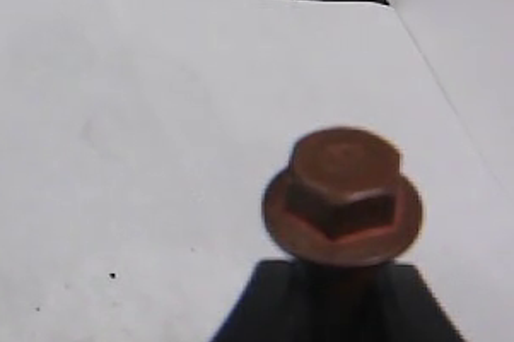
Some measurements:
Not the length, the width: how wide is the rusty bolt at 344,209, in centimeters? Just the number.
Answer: 1.9
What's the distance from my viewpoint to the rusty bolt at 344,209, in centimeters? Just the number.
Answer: 9.7
